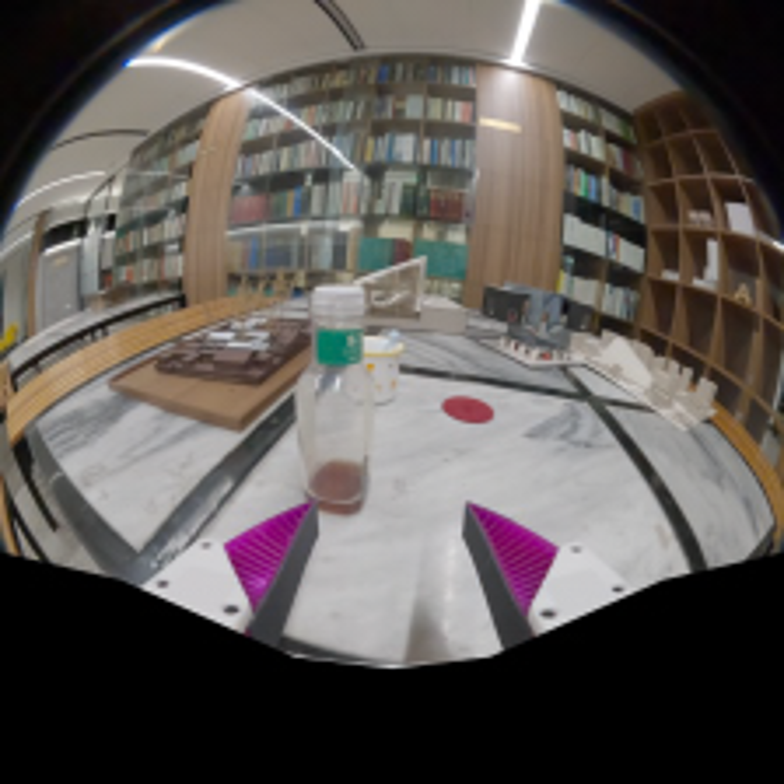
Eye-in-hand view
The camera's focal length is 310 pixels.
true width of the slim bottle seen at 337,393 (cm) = 5.6
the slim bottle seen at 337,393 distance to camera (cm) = 23.3
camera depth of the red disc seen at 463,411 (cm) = 50.4
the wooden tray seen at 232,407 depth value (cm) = 40.9
